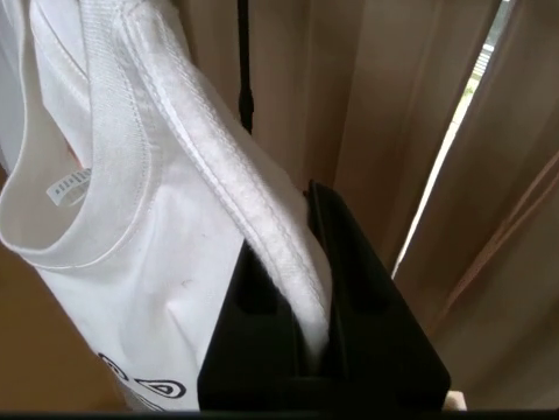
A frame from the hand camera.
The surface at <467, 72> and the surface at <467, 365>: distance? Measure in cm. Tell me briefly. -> From the surface at <467, 72> to the surface at <467, 365> it is 79.7 centimetres.
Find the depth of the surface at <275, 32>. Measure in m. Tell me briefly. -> The camera sees the surface at <275, 32> at a depth of 0.982 metres.
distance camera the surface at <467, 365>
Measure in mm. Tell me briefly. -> The z-distance from the camera to the surface at <467, 365> is 1039 millimetres.
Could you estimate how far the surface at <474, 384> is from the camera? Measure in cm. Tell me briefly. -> The surface at <474, 384> appears at a camera distance of 108.7 centimetres.
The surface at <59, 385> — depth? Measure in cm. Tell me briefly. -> The surface at <59, 385> sits 120.2 centimetres from the camera.
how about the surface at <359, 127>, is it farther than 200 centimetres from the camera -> no
